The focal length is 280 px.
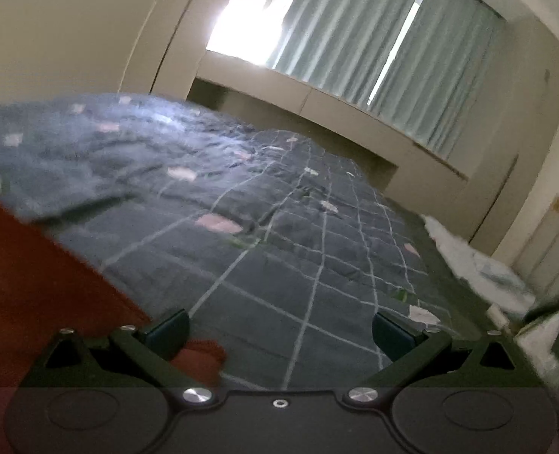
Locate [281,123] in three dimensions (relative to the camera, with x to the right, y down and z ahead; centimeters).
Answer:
(0.9, -71.3, 186.7)

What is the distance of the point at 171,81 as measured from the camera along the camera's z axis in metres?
1.541

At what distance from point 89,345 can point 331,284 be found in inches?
8.87

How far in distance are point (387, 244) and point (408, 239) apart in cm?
10.8

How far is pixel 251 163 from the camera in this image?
55.5 centimetres

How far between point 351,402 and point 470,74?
2477 mm

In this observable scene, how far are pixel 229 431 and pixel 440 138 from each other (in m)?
2.312

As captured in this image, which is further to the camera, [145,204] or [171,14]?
[171,14]

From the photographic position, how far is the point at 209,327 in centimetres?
16.0

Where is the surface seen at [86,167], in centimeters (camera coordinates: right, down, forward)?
(-23.6, -7.7, 28.4)

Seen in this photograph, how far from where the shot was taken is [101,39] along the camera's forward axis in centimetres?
114.9

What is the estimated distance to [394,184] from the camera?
1.623m

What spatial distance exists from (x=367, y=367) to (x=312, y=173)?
23.26 inches

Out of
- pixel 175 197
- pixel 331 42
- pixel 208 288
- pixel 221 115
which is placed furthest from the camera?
pixel 331 42

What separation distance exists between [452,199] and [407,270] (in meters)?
1.540

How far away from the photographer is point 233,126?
35.71 inches

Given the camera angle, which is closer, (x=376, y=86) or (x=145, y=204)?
(x=145, y=204)

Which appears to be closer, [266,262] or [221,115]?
[266,262]

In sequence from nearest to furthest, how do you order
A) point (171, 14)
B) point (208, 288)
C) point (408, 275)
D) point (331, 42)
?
point (208, 288), point (408, 275), point (171, 14), point (331, 42)

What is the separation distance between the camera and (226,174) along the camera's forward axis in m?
0.437

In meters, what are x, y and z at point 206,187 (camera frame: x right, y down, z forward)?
(-0.093, -0.051, 0.353)

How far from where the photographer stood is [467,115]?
5.698ft

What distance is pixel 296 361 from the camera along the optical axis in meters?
0.165
